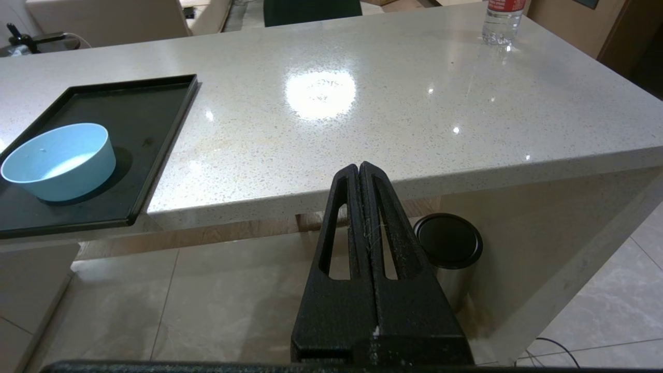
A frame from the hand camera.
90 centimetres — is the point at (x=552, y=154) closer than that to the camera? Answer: Yes.
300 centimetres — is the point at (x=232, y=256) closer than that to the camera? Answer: Yes.
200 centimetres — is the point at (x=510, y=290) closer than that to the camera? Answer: Yes.
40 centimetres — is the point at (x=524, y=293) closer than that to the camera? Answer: No.
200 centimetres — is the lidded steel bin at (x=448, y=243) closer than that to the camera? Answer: Yes.
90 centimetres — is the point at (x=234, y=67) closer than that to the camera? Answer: Yes.
